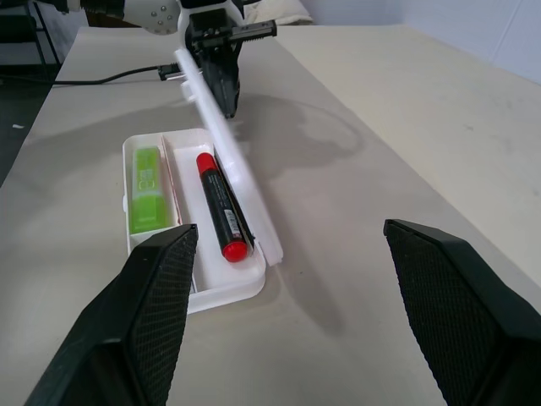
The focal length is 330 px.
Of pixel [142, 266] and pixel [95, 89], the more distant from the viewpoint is pixel [95, 89].
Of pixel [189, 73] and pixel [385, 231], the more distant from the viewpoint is pixel [189, 73].
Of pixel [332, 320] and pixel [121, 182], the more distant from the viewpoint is pixel [121, 182].
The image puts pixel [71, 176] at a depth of 29.6 cm.
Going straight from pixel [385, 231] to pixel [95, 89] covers 43.4 cm.
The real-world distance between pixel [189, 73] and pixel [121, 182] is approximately 11.4 cm.
